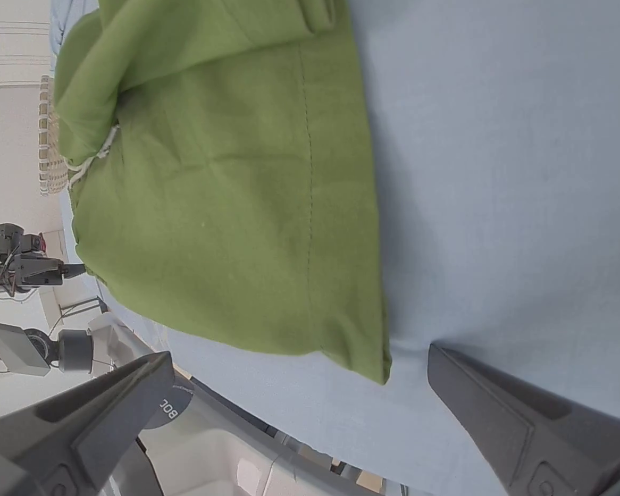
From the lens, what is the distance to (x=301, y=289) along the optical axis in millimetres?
105

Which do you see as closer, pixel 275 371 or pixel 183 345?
pixel 275 371

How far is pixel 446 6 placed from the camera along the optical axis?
0.186ft

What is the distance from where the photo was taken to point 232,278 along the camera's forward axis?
0.411 feet

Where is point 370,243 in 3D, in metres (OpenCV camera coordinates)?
(0.020, -0.001, 0.089)

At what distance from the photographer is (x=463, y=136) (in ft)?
0.218

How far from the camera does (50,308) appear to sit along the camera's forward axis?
2.121 meters

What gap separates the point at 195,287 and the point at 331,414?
0.099m

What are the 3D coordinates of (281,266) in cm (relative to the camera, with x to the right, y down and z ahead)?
(-1.1, 0.7, 10.5)

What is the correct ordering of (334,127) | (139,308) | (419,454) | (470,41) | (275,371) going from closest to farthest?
(470,41), (334,127), (419,454), (275,371), (139,308)

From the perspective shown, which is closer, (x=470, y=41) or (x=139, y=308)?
(x=470, y=41)

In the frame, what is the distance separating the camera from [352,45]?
7.5 cm

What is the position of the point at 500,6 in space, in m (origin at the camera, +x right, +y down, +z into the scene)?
(0.053, -0.063, 0.048)

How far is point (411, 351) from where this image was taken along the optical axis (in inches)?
3.74

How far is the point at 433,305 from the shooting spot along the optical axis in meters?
0.085

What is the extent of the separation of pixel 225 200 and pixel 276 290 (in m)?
0.045

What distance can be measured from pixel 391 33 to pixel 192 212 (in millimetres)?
120

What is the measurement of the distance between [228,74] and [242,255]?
0.257 feet

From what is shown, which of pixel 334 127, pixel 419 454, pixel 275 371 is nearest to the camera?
pixel 334 127

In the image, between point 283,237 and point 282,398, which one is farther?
point 282,398

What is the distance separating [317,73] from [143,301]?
182mm

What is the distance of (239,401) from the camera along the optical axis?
19.2 centimetres

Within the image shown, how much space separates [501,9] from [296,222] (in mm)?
92
